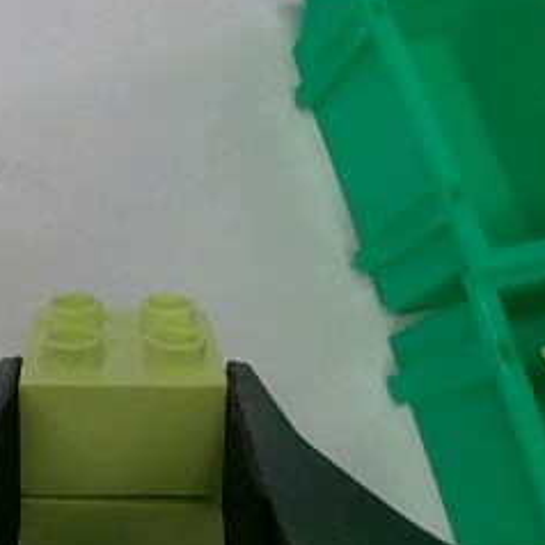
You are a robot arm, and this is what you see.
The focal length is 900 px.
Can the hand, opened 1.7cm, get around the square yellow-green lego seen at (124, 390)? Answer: Nope.
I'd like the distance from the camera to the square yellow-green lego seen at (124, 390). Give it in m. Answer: 0.130m.
